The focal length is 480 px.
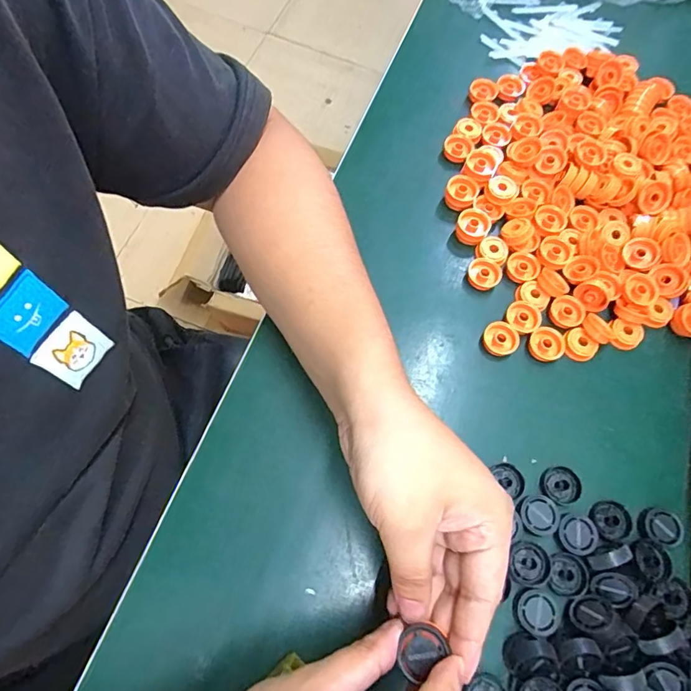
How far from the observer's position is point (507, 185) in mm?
391

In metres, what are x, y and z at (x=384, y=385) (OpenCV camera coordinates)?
(0.020, 0.021, 0.249)

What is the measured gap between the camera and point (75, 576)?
33.2 centimetres

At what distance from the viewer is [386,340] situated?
0.268m

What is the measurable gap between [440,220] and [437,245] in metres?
0.029

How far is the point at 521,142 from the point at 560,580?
33.9 centimetres

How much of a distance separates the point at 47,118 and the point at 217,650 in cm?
29.6

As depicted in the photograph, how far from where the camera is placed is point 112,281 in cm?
28.8

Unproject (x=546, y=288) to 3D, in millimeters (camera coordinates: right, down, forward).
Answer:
(156, -44, 369)

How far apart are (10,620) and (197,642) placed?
4.93 inches

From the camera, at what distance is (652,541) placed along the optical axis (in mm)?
305

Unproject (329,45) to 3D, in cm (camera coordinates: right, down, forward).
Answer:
(-5.2, -95.3, 151.1)

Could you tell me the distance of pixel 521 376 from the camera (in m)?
0.354

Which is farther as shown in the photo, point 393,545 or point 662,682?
point 662,682

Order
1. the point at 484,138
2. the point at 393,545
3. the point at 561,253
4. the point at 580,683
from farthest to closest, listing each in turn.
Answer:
1. the point at 484,138
2. the point at 561,253
3. the point at 580,683
4. the point at 393,545

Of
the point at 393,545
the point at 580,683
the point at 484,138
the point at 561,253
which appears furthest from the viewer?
the point at 484,138

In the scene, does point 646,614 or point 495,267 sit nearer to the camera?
point 646,614

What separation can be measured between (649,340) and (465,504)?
0.796ft

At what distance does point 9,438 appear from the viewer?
0.260 metres

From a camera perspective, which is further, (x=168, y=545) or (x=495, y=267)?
(x=495, y=267)

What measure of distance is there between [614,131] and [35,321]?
461 mm

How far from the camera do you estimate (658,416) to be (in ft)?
1.132

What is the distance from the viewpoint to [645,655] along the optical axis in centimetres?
27.8
